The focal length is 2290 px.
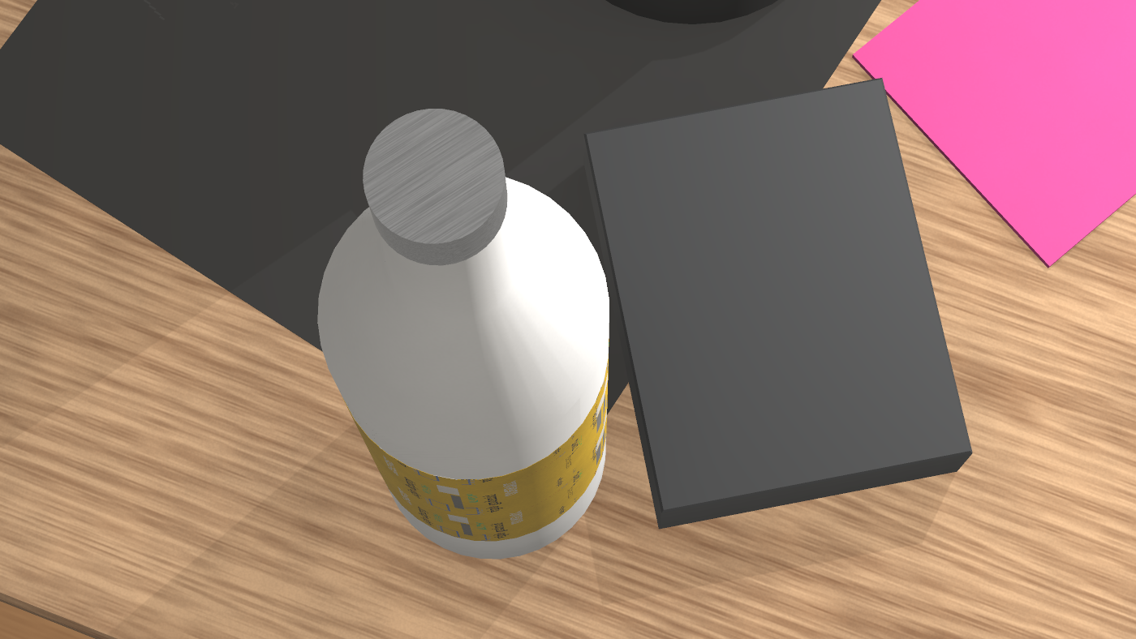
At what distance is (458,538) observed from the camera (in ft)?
2.393

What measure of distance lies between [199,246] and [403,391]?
245 mm

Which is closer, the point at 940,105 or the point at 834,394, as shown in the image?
the point at 834,394

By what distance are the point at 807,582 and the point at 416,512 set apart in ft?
0.458

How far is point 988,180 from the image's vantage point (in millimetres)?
795

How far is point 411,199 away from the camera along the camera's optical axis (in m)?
0.483

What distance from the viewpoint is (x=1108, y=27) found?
31.83 inches

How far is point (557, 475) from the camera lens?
660 millimetres

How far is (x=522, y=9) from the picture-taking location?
2.673 ft

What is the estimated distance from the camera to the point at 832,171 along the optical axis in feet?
2.502

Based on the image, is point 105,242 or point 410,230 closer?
point 410,230

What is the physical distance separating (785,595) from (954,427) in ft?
0.265

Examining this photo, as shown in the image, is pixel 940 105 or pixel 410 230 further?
pixel 940 105

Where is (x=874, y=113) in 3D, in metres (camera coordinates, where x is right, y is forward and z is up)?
(0.103, 0.767, 0.069)

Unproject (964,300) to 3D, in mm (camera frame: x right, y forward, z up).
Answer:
(136, 787, 7)

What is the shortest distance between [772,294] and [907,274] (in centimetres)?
4.5

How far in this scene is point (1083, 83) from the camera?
803 mm
